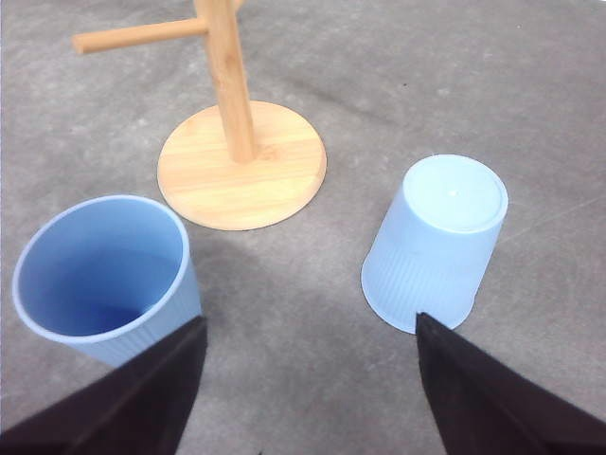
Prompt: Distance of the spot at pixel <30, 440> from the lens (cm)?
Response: About 6.7cm.

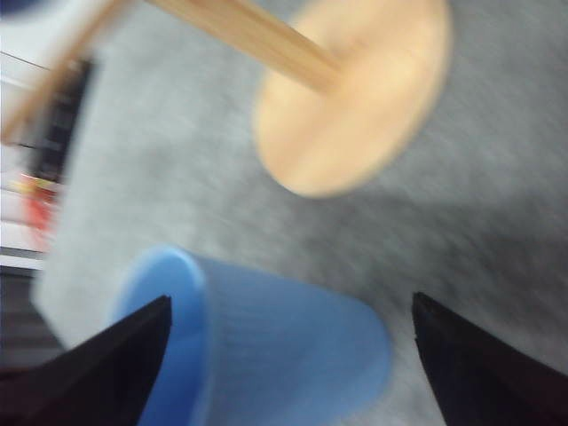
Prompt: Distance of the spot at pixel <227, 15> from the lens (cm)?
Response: About 19.7cm.

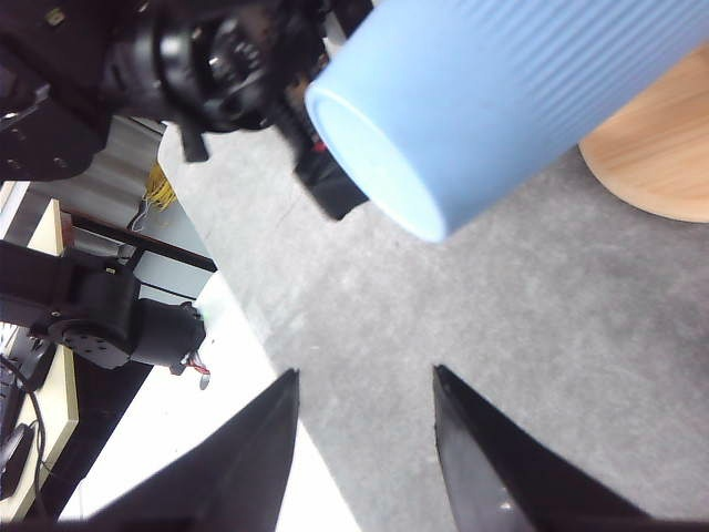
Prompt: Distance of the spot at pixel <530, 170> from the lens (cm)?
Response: About 12.5cm.

